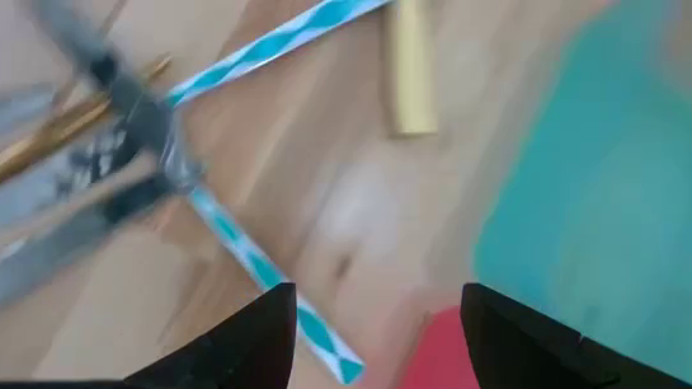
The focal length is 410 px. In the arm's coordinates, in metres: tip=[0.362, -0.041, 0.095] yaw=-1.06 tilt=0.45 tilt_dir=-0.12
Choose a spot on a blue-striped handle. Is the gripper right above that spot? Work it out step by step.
Blue-striped handle: pixel (263, 272)
Where the gripper would land: (306, 267)
Error right in the image ≈ -0.022 m
Error up in the image ≈ -0.002 m
Image right, in the arm's axes = (cos(yaw), sin(yaw)) = (cos(-1.06), sin(-1.06)) = (0.489, -0.872)
Image up, in the arm's axes = (-sin(yaw), cos(yaw)) = (0.872, 0.489)
Move = error right * image right + error up * image up = -0.022 * (0.489, -0.872) + (-0.002) * (0.872, 0.489) = (-0.013, 0.018) m
Target = tip + move = (0.362, -0.041) + (-0.013, 0.018) = (0.349, -0.023) m
Distance to move = sqrt((-0.013)^2 + 0.018^2) = 0.022 m
Lined up (within 0.02 m)? 0.022 >= 0.02, so no
